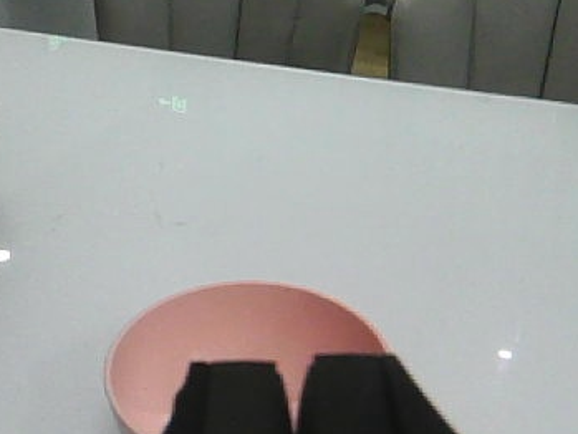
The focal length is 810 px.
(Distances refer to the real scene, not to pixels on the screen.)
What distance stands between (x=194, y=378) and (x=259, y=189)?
0.57m

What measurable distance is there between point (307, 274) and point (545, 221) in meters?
0.21

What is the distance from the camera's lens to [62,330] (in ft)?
1.62

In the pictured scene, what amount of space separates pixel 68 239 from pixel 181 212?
9.0 cm

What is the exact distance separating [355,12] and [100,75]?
1.632 ft

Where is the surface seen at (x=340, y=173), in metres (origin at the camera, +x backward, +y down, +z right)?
(-0.715, -0.039, 0.045)

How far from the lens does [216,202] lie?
0.65m

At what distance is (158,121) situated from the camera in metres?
0.80

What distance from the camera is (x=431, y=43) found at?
124.0 cm

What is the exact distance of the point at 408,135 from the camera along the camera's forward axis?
0.80 m

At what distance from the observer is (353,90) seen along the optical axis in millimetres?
908

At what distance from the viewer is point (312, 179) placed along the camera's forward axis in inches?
27.51

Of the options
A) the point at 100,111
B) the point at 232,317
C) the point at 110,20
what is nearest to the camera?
the point at 232,317

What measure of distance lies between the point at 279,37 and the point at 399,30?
249 mm

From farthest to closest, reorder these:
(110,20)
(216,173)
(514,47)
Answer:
(110,20)
(514,47)
(216,173)

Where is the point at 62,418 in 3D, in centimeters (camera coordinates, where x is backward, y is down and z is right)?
(-43.0, 10.5, -11.9)

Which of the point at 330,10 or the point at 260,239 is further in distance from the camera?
the point at 330,10

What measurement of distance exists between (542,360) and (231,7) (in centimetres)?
106.5

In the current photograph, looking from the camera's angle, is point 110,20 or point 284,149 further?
point 110,20

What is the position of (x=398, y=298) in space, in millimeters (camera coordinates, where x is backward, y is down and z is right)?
(-544, 54, 72)

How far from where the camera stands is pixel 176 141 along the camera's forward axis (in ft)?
2.48

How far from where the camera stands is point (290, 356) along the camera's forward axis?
17.63 inches
